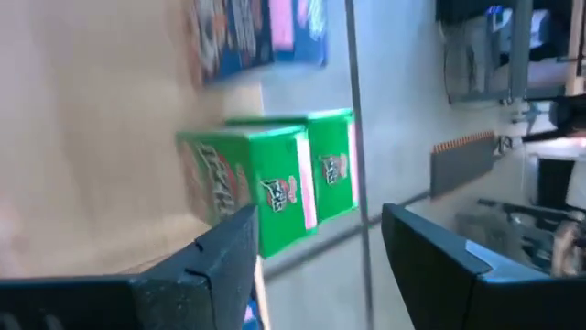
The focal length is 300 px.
find the forward offset of the small green cardboard cereal box seen at (266, 184) from the fingertips along the gripper's axis
(Unit: cm) Tell me briefly.
Answer:
Estimated 5.1 centimetres.
Is the small green cardboard cereal box seen at (266, 184) on the gripper's line, within 1.2 centimetres?
Answer:
No
